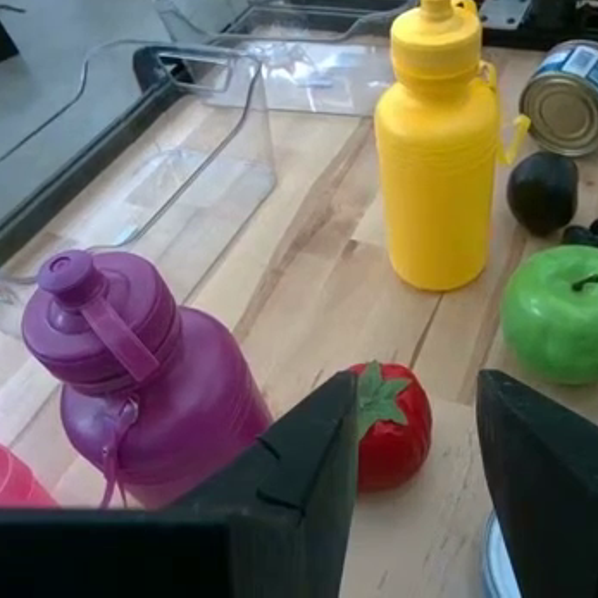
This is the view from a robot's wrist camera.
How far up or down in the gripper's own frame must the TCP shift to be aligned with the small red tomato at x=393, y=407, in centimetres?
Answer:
Go 9.4 cm down.
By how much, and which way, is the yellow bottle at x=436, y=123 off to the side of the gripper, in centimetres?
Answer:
Close to 2.5 cm to the right.
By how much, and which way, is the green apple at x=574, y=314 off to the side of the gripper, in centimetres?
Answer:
Close to 9.8 cm to the right.
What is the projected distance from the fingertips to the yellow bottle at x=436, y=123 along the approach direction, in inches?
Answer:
Estimated 8.6 in.
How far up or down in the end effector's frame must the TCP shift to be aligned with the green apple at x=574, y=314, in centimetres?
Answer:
It's 5.7 cm down.
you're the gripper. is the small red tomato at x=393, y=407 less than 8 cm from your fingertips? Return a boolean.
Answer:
false
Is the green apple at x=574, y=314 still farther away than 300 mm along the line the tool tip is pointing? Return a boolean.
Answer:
false
